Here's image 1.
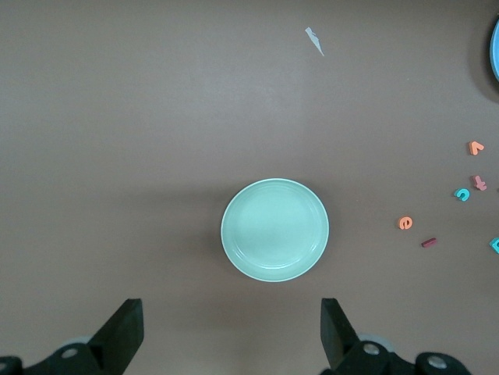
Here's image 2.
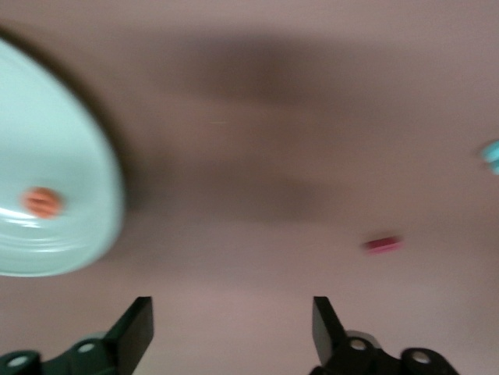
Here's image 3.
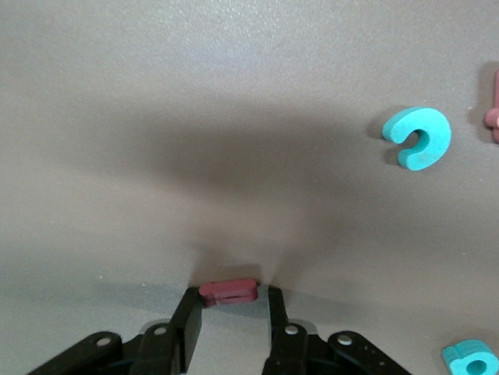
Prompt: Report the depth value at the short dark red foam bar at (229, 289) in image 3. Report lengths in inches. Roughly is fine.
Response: 6 in or so.

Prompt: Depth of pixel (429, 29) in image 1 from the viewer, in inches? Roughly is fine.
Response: Close to 21 in.

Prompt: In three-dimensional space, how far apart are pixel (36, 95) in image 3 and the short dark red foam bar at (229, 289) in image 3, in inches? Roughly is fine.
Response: About 5 in, straight-line.

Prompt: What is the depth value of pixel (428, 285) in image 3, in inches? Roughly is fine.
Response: Roughly 6 in from the viewpoint.

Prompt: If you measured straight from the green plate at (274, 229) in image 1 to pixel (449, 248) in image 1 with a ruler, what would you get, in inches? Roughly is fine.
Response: approx 14 in

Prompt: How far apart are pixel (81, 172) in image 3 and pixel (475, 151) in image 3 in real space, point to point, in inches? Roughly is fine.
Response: Somewhere around 7 in.

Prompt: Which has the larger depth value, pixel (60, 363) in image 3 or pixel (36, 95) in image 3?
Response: pixel (36, 95) in image 3

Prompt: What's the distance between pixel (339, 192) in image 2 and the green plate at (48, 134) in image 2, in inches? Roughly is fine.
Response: It comes to 8 in.

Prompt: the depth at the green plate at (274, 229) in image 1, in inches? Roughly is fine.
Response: Roughly 23 in.

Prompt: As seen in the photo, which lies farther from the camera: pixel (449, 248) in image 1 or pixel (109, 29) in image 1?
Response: Pixel (449, 248) in image 1 is further away.

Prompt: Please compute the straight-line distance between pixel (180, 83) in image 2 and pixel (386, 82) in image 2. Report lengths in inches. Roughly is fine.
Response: Somewhere around 5 in.

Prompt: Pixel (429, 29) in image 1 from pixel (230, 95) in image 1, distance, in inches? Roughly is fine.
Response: It comes to 14 in.

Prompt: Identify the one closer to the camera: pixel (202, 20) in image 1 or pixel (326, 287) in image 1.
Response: Should be pixel (202, 20) in image 1.

